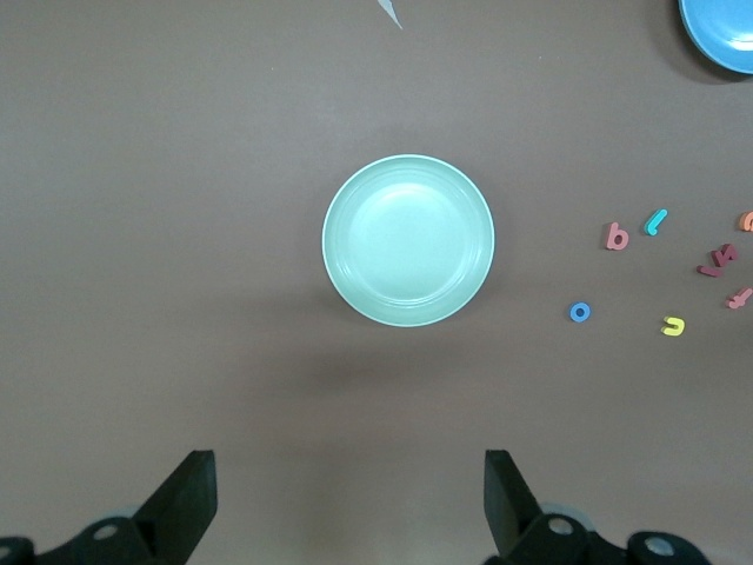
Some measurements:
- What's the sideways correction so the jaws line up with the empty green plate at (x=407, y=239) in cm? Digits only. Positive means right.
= 4.2
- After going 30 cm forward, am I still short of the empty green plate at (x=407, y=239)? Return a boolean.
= true
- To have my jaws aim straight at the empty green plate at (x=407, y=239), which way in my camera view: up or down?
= up
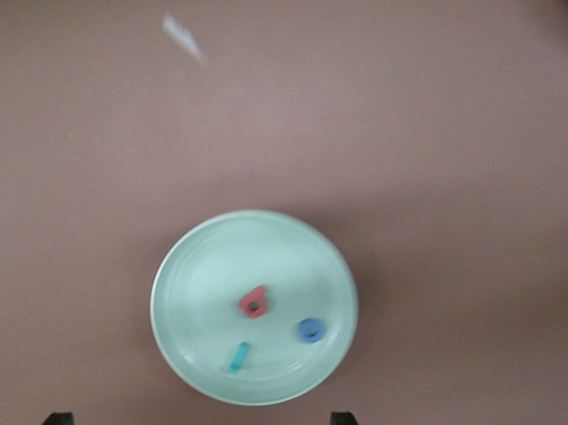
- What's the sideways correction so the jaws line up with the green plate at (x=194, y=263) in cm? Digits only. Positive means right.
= -2.6
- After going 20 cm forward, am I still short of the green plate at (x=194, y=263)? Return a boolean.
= true
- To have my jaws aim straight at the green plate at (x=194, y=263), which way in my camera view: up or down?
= up
